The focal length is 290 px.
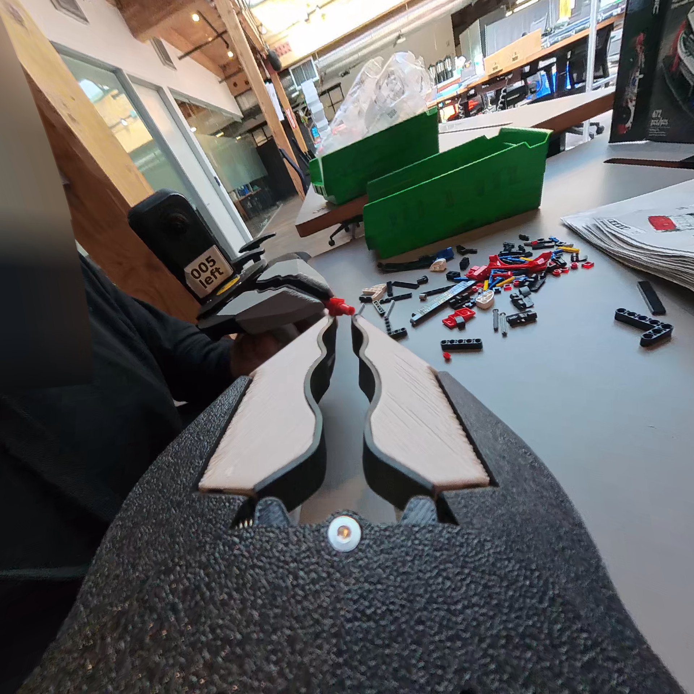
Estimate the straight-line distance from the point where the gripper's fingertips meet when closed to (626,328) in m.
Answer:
0.25

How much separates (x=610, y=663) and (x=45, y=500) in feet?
0.90

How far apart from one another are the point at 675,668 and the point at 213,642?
18.6cm

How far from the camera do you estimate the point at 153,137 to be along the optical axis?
3593mm

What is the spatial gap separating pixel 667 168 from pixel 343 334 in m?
0.52

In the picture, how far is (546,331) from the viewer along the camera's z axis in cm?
27.0

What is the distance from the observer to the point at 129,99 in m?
3.37

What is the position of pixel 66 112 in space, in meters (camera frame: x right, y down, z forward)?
(-0.601, -0.502, 0.623)

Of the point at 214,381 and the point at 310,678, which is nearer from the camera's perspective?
the point at 310,678

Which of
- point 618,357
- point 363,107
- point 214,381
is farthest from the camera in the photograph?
point 363,107

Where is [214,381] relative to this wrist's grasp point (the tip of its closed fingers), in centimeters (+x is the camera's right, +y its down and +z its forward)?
(-15.9, 5.5, 19.8)

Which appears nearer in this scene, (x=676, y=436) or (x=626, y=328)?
(x=676, y=436)

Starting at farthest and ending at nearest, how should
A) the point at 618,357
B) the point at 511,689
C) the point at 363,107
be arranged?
1. the point at 363,107
2. the point at 618,357
3. the point at 511,689

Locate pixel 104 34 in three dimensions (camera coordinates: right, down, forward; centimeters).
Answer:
(-259.3, -334.3, 311.5)

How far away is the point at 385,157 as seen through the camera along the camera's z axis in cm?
65.1

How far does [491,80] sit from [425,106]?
3291 millimetres

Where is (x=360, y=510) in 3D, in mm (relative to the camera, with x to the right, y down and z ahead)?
(10, 117, 207)

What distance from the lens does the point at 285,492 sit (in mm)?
67

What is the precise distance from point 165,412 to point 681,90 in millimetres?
827

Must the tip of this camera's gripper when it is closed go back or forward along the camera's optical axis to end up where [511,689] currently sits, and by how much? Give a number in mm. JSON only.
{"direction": "back", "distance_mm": 116}

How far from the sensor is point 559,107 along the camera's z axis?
674 millimetres

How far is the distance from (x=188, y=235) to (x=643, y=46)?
75.0cm

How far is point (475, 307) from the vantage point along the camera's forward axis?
0.34m

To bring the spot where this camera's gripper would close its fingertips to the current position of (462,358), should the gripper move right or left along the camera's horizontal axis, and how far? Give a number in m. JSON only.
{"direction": "right", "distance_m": 0.112}

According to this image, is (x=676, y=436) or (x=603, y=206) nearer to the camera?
(x=676, y=436)

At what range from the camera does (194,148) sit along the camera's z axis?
167.67 inches

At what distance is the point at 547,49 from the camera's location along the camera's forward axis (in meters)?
2.13
